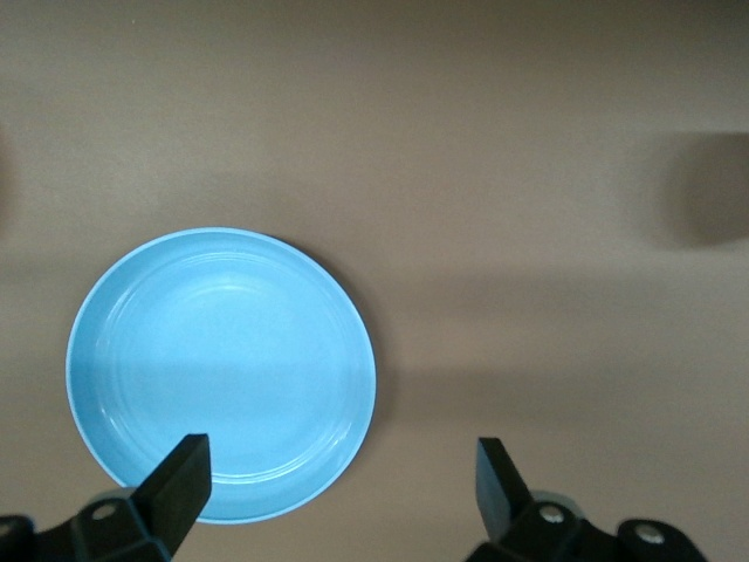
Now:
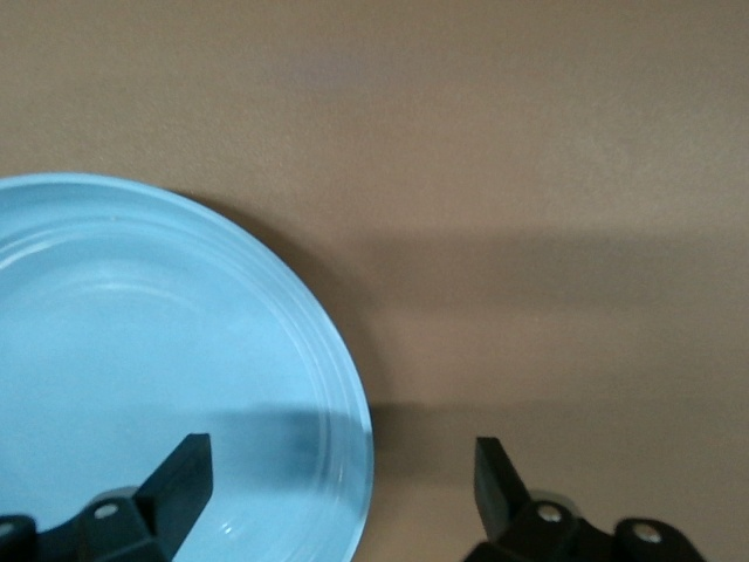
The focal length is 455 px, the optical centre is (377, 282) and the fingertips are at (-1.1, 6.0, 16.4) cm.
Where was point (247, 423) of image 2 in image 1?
[301, 371]
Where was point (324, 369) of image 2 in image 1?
[351, 343]
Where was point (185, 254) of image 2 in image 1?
[274, 272]
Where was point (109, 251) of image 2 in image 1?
[229, 268]
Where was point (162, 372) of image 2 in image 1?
[253, 339]
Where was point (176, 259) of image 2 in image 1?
[268, 274]
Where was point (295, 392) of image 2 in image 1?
[333, 356]
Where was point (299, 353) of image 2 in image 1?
[336, 332]
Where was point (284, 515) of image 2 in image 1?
[320, 426]
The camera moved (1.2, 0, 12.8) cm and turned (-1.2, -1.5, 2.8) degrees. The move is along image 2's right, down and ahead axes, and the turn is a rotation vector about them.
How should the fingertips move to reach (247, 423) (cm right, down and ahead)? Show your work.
Same point in image 1: (301, 371)
Lens distortion: small
Without the rotation = (301, 371) rotated by (1.2, 1.5, -2.8) degrees = (318, 364)
Parallax in x = 318 - 247 = 71 px
Pixels from centre = 318 - 377 = -59 px
Depth = (focal length × move right - pixels from centre × move ahead) / parallax = (455 × 1.2 - (-59) × 12.8) / 71 = (546 - (-755.2)) / 71 = 1301.2 / 71 = 18.3 cm
Right of the camera = (x - centre x) × depth / focal length = (247 - 377) × 18.3 / 455 = -5.2 cm
Down from the camera = (y - centre y) × depth / focal length = (423 - 282) × 18.3 / 455 = 5.7 cm
Offset = (right, down, depth) - fingertips = (-5.2, 5.7, 18.3) - (-1.1, 6.0, 16.4) = (-4.1, -0.3, 1.9) cm
Is that point where the fingertips would close? no
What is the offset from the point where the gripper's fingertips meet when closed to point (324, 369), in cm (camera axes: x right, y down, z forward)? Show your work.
Same point in image 1: (351, 343)
Lens distortion: small
Without the rotation = (351, 343) rotated by (1.2, 1.5, -2.8) degrees = (366, 334)
Parallax in x = 366 - 324 = 42 px
Pixels from centre = 366 - 377 = -11 px
Depth = (focal length × move right - pixels from centre × move ahead) / parallax = (455 × 1.2 - (-11) × 12.8) / 42 = (546 - (-140.8)) / 42 = 686.8 / 42 = 16.4 cm
Right of the camera = (x - centre x) × depth / focal length = (324 - 377) × 16.4 / 455 = -1.9 cm
Down from the camera = (y - centre y) × depth / focal length = (369 - 282) × 16.4 / 455 = 3.1 cm
Offset = (right, down, depth) - fingertips = (-1.9, 3.1, 16.4) - (-1.1, 6.0, 16.4) = (-0.8, -2.9, 0.0) cm
Is that point where the fingertips would close? no
